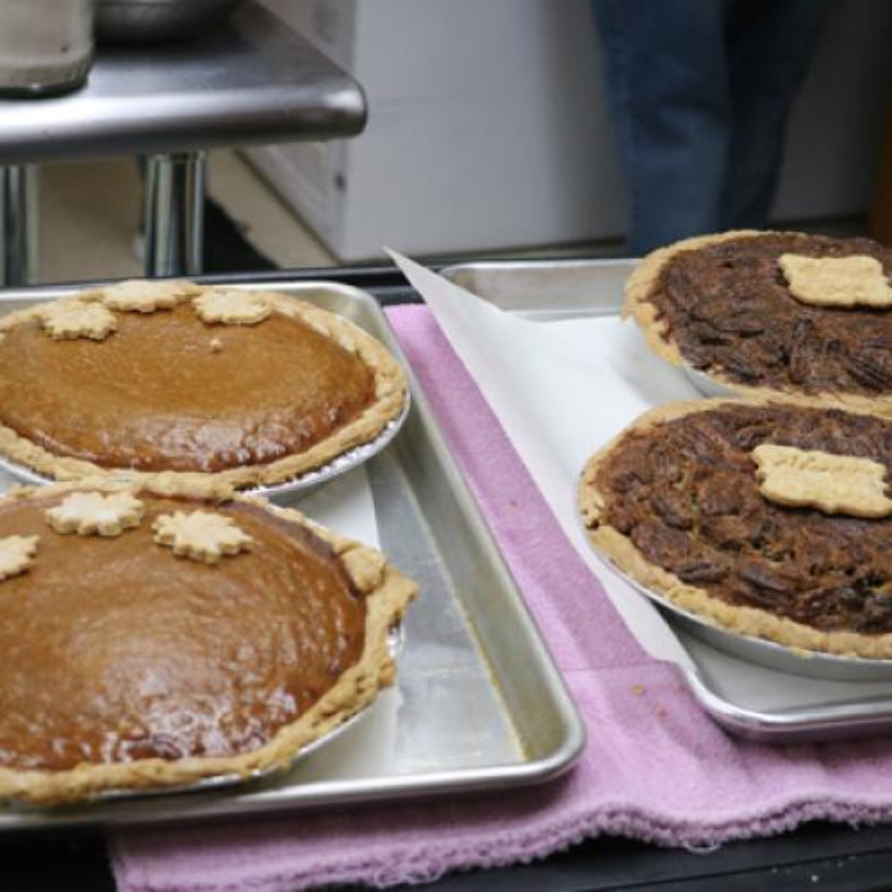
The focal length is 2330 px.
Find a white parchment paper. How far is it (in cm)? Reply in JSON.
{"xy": [557, 412], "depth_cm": 151.6}
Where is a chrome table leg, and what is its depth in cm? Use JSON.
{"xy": [175, 213], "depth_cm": 190.8}
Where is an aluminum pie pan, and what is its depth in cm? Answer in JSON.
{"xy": [229, 780], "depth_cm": 115.5}
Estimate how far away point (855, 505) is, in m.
1.350
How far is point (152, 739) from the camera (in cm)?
116.9
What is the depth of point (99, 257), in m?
2.774
